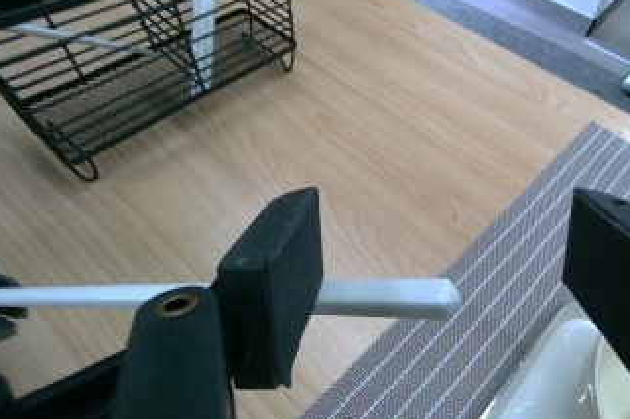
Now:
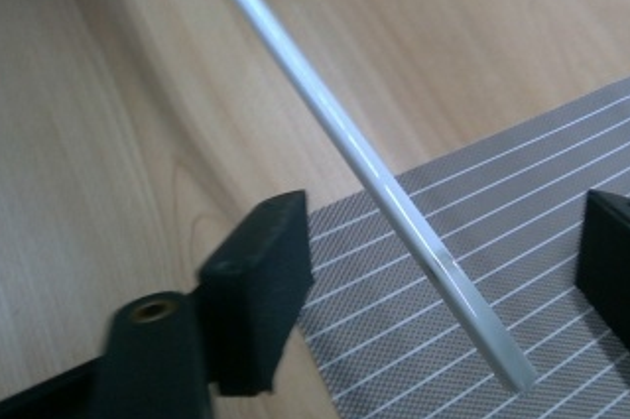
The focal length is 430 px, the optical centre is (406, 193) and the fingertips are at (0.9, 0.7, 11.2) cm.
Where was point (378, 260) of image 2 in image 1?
out of view
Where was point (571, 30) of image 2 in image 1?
[398, 230]
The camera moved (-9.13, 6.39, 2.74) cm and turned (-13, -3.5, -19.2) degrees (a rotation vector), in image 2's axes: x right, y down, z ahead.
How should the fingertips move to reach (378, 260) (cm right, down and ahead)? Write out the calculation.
Match in image 1: out of view, so can't triangulate
Depth by eye ≈ 19.6 cm
Right of the camera = (x − centre x) × depth ÷ focal length = (378 − 406) × 19.6 ÷ 430 = -1.3 cm
Down from the camera = (y − centre y) × depth ÷ focal length = (260 − 193) × 19.6 ÷ 430 = 3.1 cm
Offset = (right, down, depth) − fingertips = (-1.3, 3.1, 19.6) − (0.9, 0.7, 11.2) = (-2.2, 2.4, 8.4) cm
Between the fingers? no
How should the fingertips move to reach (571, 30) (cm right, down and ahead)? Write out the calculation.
Match in image 1: (398, 230)
Lens distortion: small
Without the rotation = (398, 230) rotated by (13, 3.5, 19.2) degrees = (428, 133)
Disparity in x = 428 − 571 = -143 px
Pixels from centre = 428 − 406 = 22 px
Depth = (focal length × move right − pixels from centre × move ahead) ÷ disparity = (430 × (-9.13) − 22 × 2.74) ÷ (-143) = (-3925.9 − 60.28) ÷ (-143) = -3986.18 ÷ (-143) = 27.9 cm
Right of the camera ≈ 10.8 cm
Down from the camera ≈ -10.7 cm
Offset = (right, down, depth) − fingertips = (10.8, -10.7, 27.9) − (0.9, 0.7, 11.2) = (9.9, -11.4, 16.7) cm
Between the fingers? no
